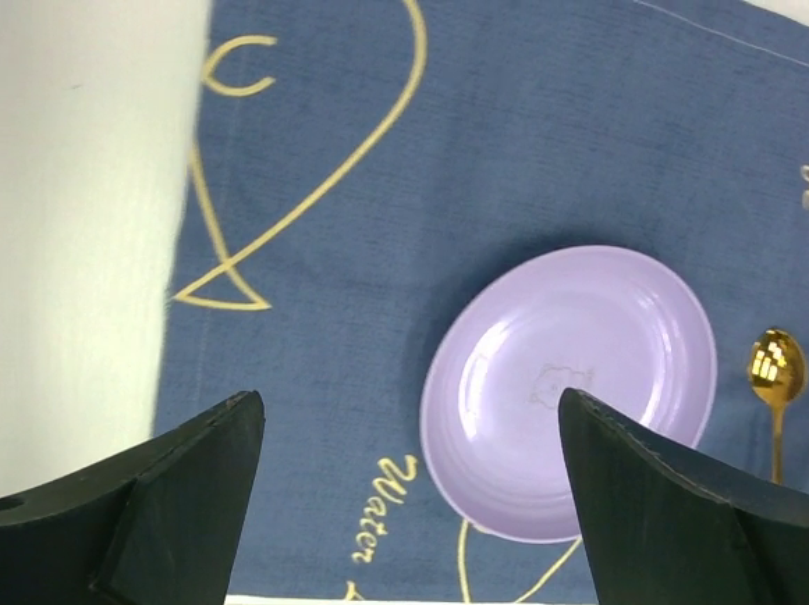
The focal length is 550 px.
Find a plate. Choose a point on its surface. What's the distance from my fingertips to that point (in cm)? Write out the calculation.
Where the fingertips would meet: pixel (408, 404), depth ~ 14.9 cm
Plate: pixel (600, 320), depth ~ 34.7 cm
Forward = object depth - fingertip depth = 34.7 - 14.9 = 19.8 cm
Right of the fingertips ~ 12.4 cm
Down from the fingertips ~ -2.8 cm
Total distance = sqrt(forward**2 + right**2 + down**2) = sqrt(19.8**2 + 12.4**2 + (-2.8)**2) = 23.5 cm
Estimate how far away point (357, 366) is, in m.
0.33
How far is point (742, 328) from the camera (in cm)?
37.6
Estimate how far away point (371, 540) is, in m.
0.36
